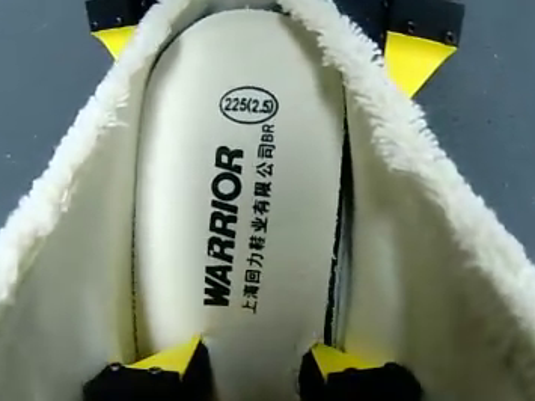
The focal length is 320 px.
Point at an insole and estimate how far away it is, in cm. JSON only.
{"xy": [243, 118], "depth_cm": 9.1}
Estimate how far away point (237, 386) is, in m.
0.10
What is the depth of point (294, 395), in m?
0.10
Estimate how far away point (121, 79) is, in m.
0.07
